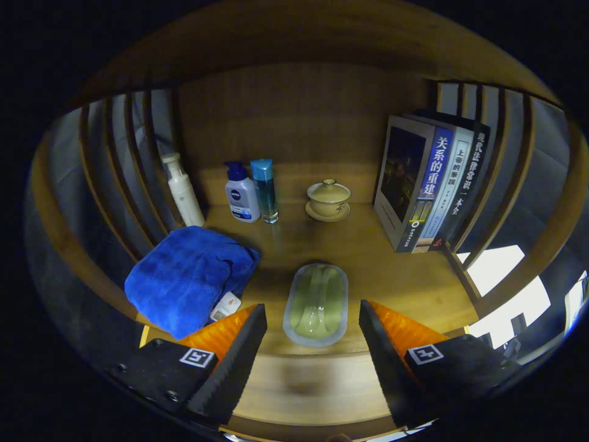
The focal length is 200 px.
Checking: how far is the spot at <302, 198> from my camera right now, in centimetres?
That's 48.5 cm.
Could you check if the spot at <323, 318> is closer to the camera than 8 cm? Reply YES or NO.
NO
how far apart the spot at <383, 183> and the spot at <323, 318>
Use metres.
Around 0.333 m.
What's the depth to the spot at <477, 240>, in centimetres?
The spot at <477, 240> sits about 21.6 cm away.
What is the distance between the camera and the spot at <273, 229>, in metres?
About 0.414 m from the camera.
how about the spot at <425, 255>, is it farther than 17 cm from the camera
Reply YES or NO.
YES
